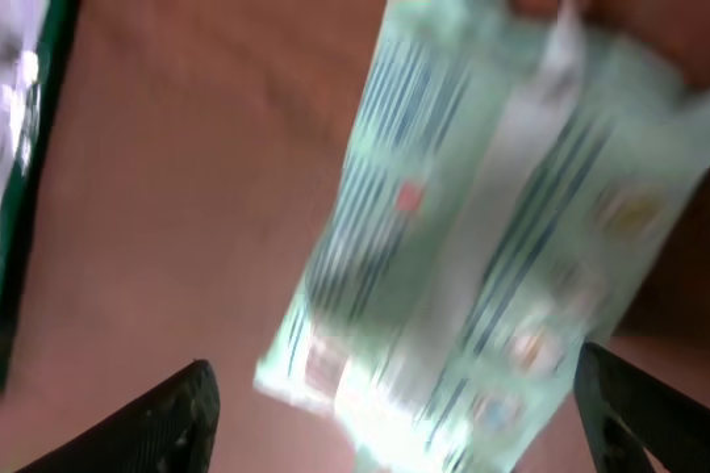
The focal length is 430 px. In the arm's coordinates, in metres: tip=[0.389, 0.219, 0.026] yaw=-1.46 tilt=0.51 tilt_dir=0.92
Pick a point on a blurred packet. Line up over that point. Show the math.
Blurred packet: pixel (521, 225)
Going straight down, the gripper lands at: (424, 349)
Gap right in the picture: about 0.025 m
Gap up in the picture: about 0.036 m
Picture right, in the arm's axes = (cos(yaw), sin(yaw)) = (cos(-1.46), sin(-1.46)) = (0.111, -0.994)
Picture up, in the arm's axes = (-sin(yaw), cos(yaw)) = (0.994, 0.111)
Move = gap right * picture right + gap up * picture up = 0.025 * (0.111, -0.994) + 0.036 * (0.994, 0.111) = (0.039, -0.021) m
New position = tip + move = (0.389, 0.219) + (0.039, -0.021) = (0.428, 0.198) m
Length of the move = sqrt(0.039^2 + (-0.021)^2) = 0.044 m
Lined up to begin with (within 0.02 m)? 0.044 >= 0.02, so no
